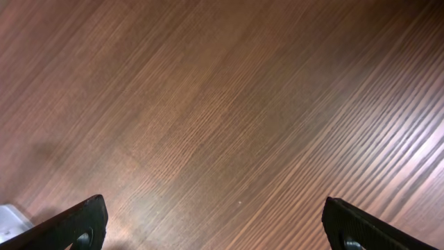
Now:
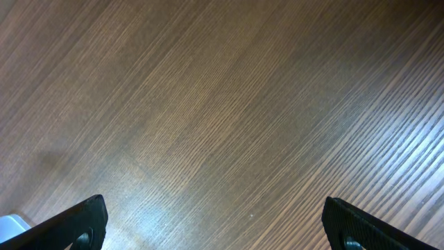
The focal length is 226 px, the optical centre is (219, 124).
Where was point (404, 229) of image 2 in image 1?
[382, 213]
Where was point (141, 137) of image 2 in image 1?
[134, 129]
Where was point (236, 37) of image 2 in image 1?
[225, 33]
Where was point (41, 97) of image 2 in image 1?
[36, 90]
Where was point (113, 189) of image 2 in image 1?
[107, 179]
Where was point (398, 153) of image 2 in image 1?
[376, 142]
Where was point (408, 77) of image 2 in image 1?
[384, 71]
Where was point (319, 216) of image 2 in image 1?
[303, 204]
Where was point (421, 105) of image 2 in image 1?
[397, 98]
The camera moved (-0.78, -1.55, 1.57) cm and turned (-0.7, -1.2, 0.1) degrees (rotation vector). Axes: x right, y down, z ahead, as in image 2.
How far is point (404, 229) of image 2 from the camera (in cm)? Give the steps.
Same point in image 1: (382, 213)
Lens distortion: small
With the camera's turn undone = (382, 213) rotated by (0.7, 1.2, -0.1) degrees = (389, 211)
Parallax in y = 211 - 229 = -18 px
Pixels from centre = 211 - 124 = 87 px
Depth = (focal length * move down - pixels from centre * move ahead) / parallax = (226 * (-1.55) - 87 * 1.57) / (-18) = (-350.3 - 136.59) / (-18) = -486.89 / (-18) = 27.0 cm
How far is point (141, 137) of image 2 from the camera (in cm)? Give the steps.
Same point in image 1: (134, 129)
Lens distortion: small
With the camera's turn undone = (134, 129) rotated by (0.7, 1.2, -0.1) degrees = (139, 126)
Parallax in y = 126 - 137 = -11 px
Pixels from centre = 126 - 124 = 2 px
Depth = (focal length * move down - pixels from centre * move ahead) / parallax = (226 * (-1.55) - 2 * 1.57) / (-11) = (-350.3 - 3.14) / (-11) = -353.44 / (-11) = 32.1 cm
